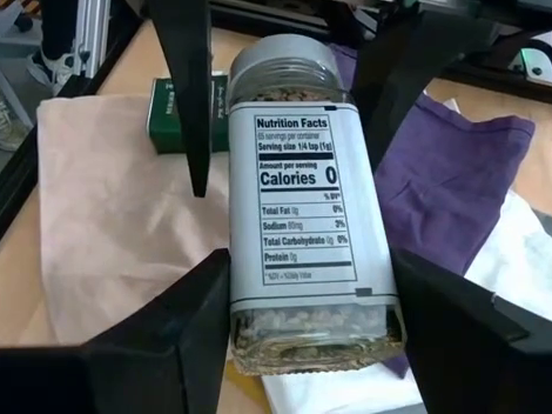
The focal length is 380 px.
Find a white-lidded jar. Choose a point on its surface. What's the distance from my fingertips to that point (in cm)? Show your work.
Where the fingertips would meet: at (310, 268), depth ≈ 10.9 cm
White-lidded jar: at (314, 306), depth ≈ 8.7 cm
Ahead = object depth - fingertip depth = 8.7 - 10.9 = -2.2 cm
Right of the fingertips ≈ -0.1 cm
Down from the fingertips ≈ 0.5 cm
Distance = sqrt(ahead^2 + right^2 + down^2) = sqrt((-2.2)^2 + (-0.1)^2 + 0.5^2) = 2.3 cm
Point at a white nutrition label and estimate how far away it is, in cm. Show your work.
Location: (305, 239)
Edges: (260, 200), (342, 196)
Size in pixels = sqrt((342 - 260)^2 + (200 - 196)^2) = 82 px
Physical size ≈ 2.1 cm
Depth = focal length * physical size / size in pixels = 380 * 2.1 / 82 = 9.7 cm
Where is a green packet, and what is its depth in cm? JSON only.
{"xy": [162, 124], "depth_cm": 28.4}
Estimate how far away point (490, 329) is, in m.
0.062
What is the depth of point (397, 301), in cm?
9.0
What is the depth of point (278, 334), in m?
0.084
